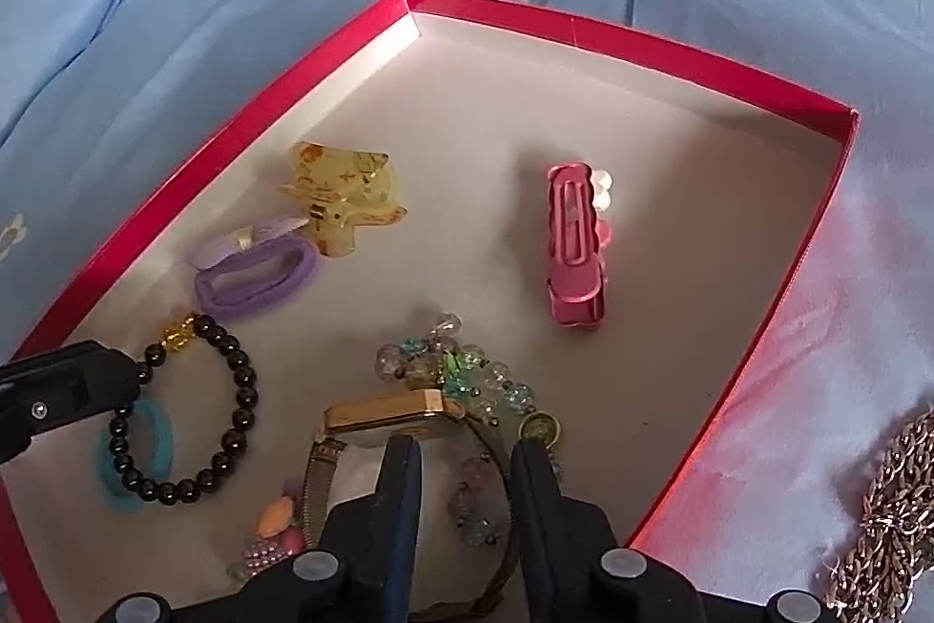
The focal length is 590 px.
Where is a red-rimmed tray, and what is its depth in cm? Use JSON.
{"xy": [633, 38], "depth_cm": 19.5}
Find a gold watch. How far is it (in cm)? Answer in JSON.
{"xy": [384, 415], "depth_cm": 14.0}
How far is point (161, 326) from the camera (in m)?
0.211
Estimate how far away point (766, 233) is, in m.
0.160
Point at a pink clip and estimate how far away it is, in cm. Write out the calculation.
Pixel: (575, 242)
Edges: (547, 246), (606, 246)
Apparent size = 606 - 547 = 59 px
Actual size ≈ 1.8 cm
Depth = focal length * actual size / apparent size = 590 * 1.8 / 59 = 18.0 cm
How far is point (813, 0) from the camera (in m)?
0.203
